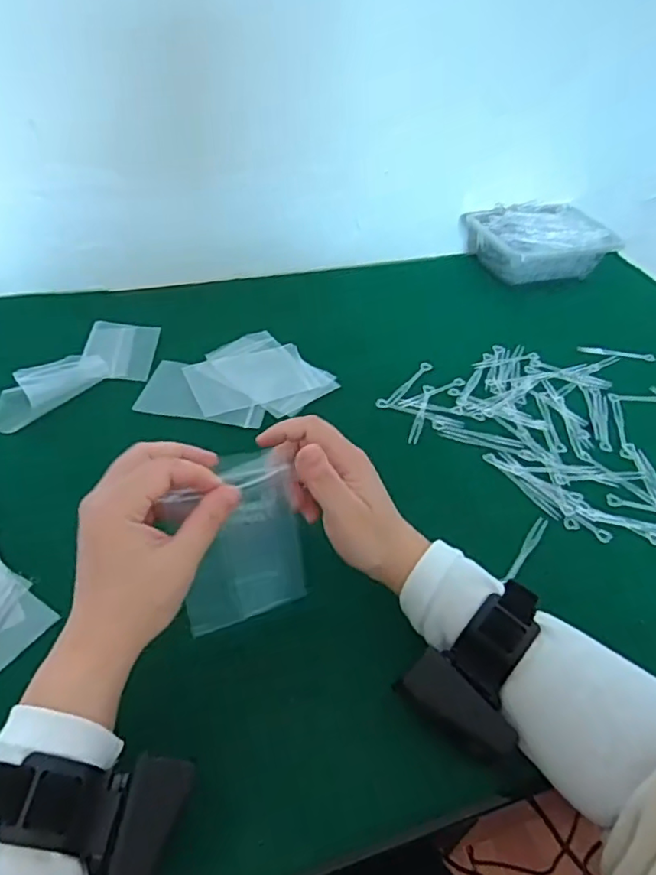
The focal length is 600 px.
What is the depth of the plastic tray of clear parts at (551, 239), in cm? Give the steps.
Endpoints: (468, 252), (619, 238)
True size: about 20.4 cm
Size in pixels = sqrt((619 - 468)^2 + (252 - 238)^2) = 152 px
Distance from the camera = focal length * true size / size in pixels = 600 * 20.4 / 152 = 80.5 cm
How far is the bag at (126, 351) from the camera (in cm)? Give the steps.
Endpoints: (84, 347), (155, 355)
True size: about 7.4 cm
Size in pixels = sqrt((155 - 84)^2 + (355 - 347)^2) = 71 px
Distance from the camera = focal length * true size / size in pixels = 600 * 7.4 / 71 = 62.5 cm
